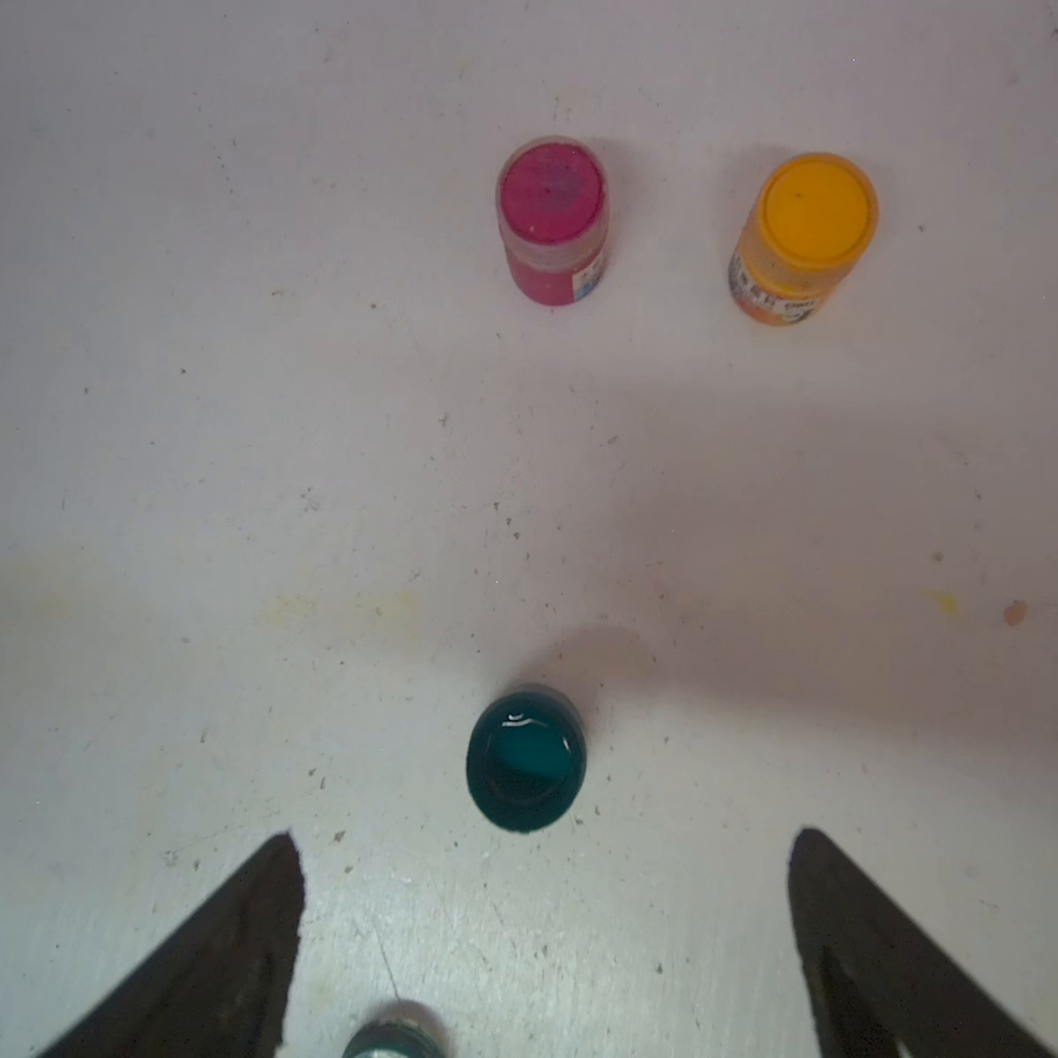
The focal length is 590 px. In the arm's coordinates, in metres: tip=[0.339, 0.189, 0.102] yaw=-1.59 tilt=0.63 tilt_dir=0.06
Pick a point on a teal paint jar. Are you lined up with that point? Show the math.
Teal paint jar: pixel (527, 771)
Where the gripper would land if lowered vertically: (567, 778)
Gap right in the picture ≈ -0.011 m
Gap up in the picture ≈ 0.001 m
Picture right, in the arm's axes = (cos(yaw), sin(yaw)) = (cos(-1.59), sin(-1.59)) = (-0.019, -1.000)
Picture up, in the arm's axes = (-sin(yaw), cos(yaw)) = (1.000, -0.019)
Move = gap right × picture right + gap up × picture up = -0.011 × (-0.019, -1.000) + 0.001 × (1.000, -0.019) = (0.001, 0.011) m
Goal = tip + move = (0.339, 0.189) + (0.001, 0.011) = (0.340, 0.200) m
Length of the move = √(0.001² + 0.011²) = 0.011 m
Lined up (within 0.02 m)? 0.011 < 0.02, so yes
